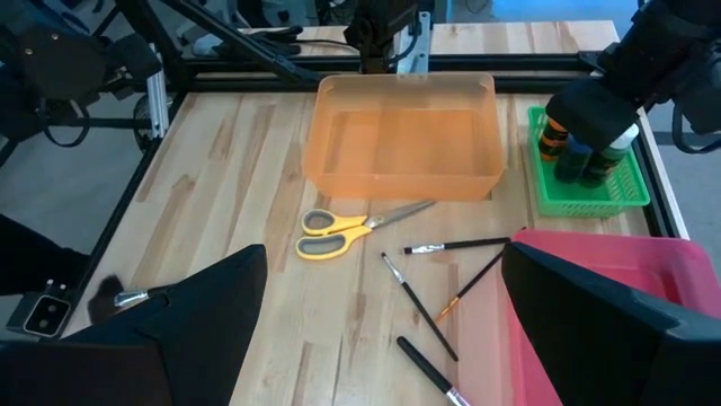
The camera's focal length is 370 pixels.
**How far forward, along the gripper's axis, is the yellow scissors at pixel (343, 227) from the tips of the jaws?
A) 17.5 centimetres B) 35.3 centimetres**
B

**Can you confirm the yellow scissors at pixel (343, 227) lies to the right of the end effector?
A) Yes B) No**
B

